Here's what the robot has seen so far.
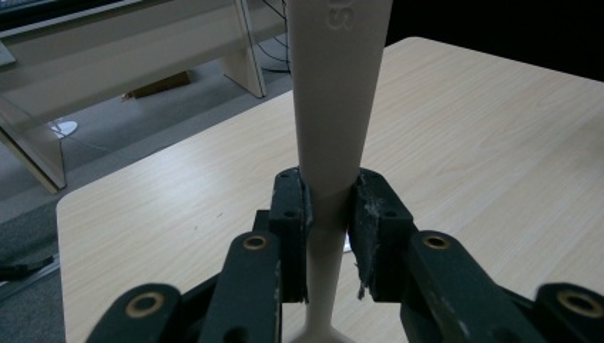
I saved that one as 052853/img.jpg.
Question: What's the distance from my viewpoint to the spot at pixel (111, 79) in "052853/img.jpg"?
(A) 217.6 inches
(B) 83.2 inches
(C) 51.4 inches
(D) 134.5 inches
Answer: C

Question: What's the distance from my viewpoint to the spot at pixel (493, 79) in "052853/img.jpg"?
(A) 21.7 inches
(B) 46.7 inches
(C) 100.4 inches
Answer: A

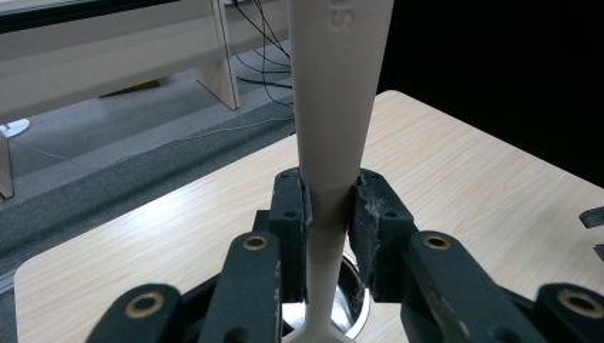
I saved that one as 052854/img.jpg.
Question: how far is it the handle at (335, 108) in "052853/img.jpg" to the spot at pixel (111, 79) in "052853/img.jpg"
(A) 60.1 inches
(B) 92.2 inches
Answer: A

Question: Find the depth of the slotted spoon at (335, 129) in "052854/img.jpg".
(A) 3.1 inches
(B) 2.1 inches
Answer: A

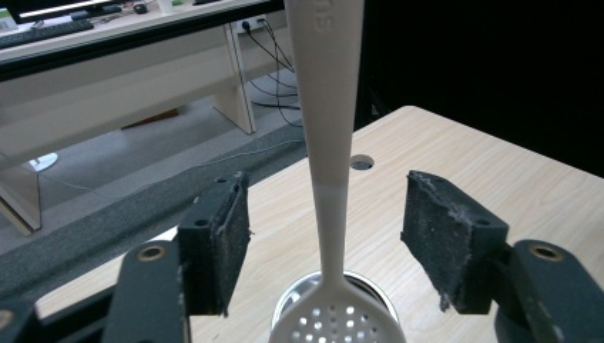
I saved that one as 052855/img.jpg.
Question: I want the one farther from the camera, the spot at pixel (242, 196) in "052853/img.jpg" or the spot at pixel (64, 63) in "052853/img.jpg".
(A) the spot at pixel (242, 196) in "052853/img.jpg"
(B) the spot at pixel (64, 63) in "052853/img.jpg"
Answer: B

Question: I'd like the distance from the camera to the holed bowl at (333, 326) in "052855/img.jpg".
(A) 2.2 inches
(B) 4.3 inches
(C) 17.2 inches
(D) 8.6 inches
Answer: D

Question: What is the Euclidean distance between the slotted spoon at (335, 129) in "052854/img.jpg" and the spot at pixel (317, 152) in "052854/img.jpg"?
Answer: 0.4 inches

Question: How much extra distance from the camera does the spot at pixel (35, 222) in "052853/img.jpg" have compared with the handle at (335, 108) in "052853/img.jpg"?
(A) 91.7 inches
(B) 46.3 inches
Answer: B

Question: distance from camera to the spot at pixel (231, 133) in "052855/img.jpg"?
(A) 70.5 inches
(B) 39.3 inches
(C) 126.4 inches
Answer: A

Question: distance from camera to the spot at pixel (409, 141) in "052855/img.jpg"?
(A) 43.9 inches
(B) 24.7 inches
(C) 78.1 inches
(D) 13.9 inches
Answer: B

